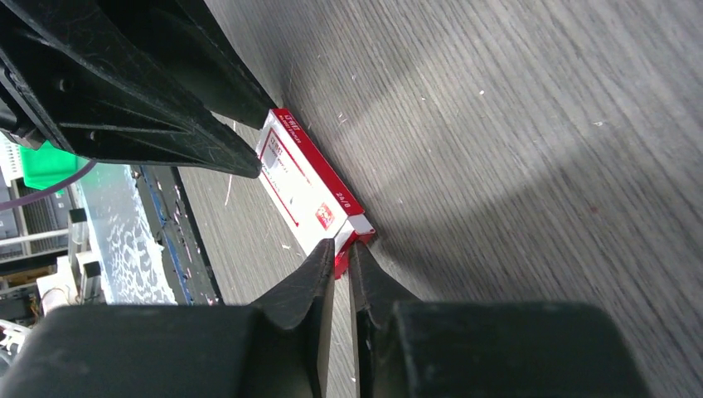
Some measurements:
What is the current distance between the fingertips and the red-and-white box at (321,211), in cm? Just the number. 2
